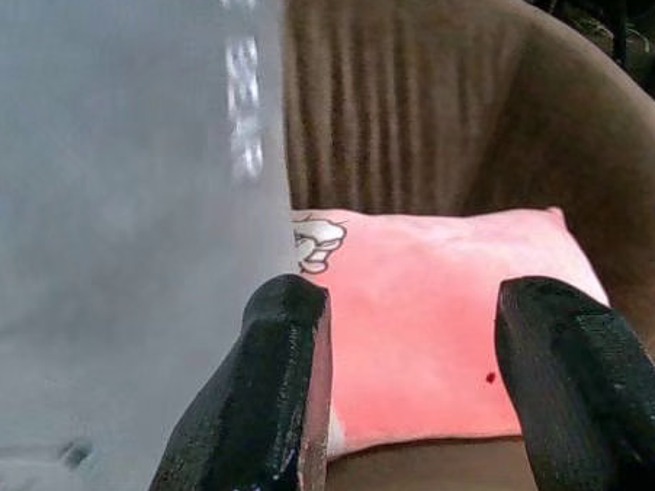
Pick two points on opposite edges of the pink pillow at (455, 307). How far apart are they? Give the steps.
Physical size ≈ 19.1 cm
Edges: (445, 219), (471, 436)
Size in pixels = √((471 - 445)² + (436 - 219)²) = 219 px
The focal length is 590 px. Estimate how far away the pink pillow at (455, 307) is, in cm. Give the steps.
Depth = focal length · physical size / size in pixels = 590 · 19.1 / 219 = 51.5 cm
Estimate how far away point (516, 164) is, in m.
0.649
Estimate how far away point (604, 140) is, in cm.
61.2
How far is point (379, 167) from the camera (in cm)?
64.2
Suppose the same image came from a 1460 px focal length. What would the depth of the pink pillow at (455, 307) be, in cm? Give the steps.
Depth = focal length · physical size / size in pixels = 1460 · 19.1 / 219 = 127.3 cm
